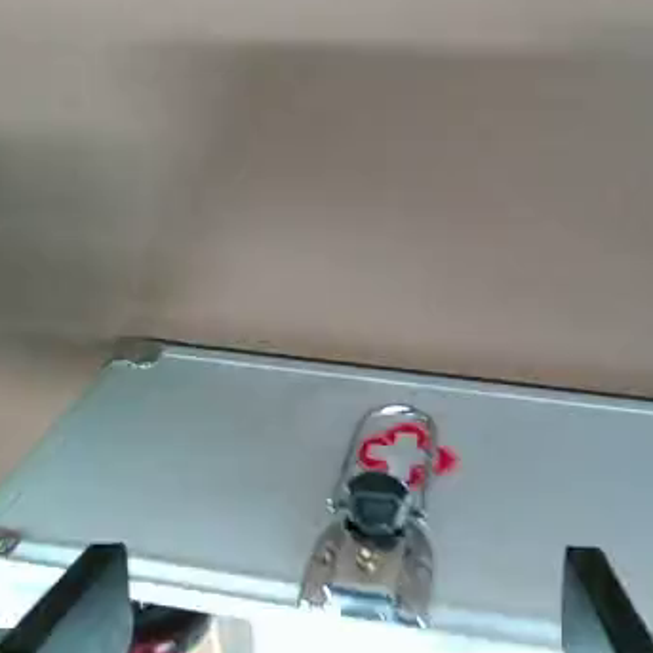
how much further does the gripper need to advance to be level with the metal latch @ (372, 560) 0.038 m from the fingertips.
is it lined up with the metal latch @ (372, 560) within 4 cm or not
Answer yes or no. yes
